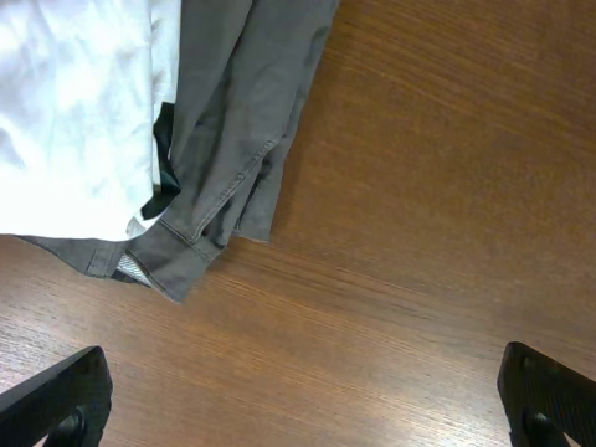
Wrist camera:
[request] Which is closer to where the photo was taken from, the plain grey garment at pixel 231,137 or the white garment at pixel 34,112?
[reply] the white garment
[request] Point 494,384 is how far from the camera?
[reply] around 31.7cm
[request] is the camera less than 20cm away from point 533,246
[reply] no
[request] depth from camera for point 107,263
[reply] around 27.1cm
